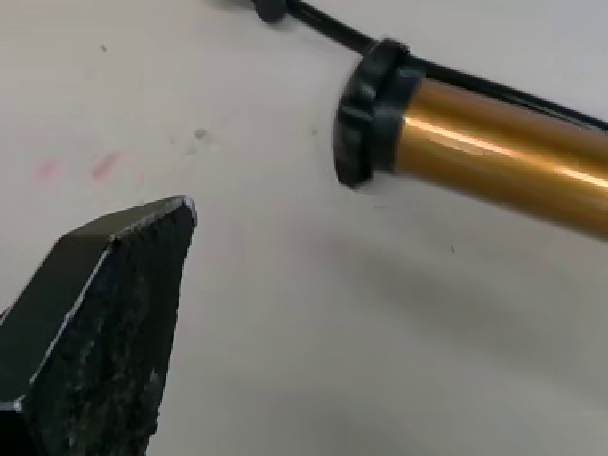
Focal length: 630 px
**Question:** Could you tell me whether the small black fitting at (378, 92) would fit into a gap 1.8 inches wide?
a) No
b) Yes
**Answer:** b

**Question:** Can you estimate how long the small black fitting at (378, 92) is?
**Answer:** 2 inches

